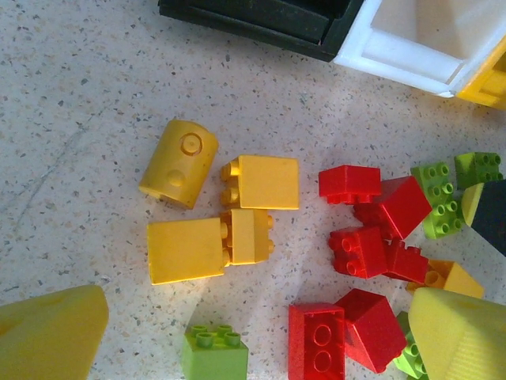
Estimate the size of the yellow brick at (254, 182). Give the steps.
Real span ≈ 4.5 cm
Endpoints: (226, 182), (298, 182)
Span in pixels = 298 − 226 = 72 px
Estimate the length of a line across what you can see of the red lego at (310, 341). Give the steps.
Real span ≈ 3.5 cm
Endpoints: (288, 341), (343, 341)
Span in pixels = 343 − 288 = 55 px
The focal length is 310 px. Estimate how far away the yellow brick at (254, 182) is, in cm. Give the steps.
Depth = focal length × real span ÷ span in pixels = 310 × 4.5 ÷ 72 = 19.4 cm
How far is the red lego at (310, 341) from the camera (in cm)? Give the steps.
Depth = focal length × real span ÷ span in pixels = 310 × 3.5 ÷ 55 = 19.7 cm
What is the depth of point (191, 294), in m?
0.192
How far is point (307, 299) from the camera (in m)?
0.220
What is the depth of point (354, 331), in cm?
19.5
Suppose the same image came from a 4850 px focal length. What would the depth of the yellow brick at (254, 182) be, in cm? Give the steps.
Depth = focal length × real span ÷ span in pixels = 4850 × 4.5 ÷ 72 = 303.1 cm
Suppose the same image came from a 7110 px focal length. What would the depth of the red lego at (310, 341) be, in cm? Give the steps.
Depth = focal length × real span ÷ span in pixels = 7110 × 3.5 ÷ 55 = 452.5 cm
